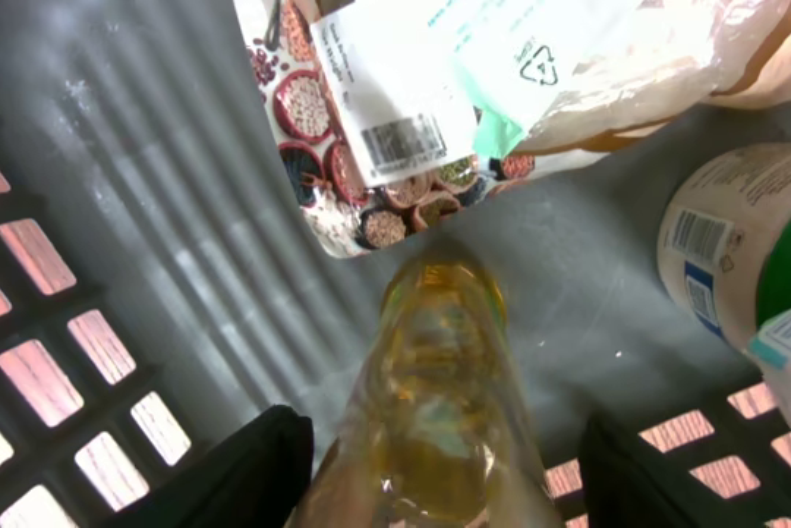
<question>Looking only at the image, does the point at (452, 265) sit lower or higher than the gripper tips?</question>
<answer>Higher</answer>
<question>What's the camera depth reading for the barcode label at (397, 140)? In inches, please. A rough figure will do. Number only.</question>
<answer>5</answer>
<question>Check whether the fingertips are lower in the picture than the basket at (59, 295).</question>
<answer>Yes</answer>
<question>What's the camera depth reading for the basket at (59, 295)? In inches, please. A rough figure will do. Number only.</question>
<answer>6</answer>
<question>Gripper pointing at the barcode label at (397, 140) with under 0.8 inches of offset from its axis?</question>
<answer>No</answer>
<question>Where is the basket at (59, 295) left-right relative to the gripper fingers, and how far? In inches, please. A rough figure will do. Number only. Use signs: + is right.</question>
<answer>-5</answer>
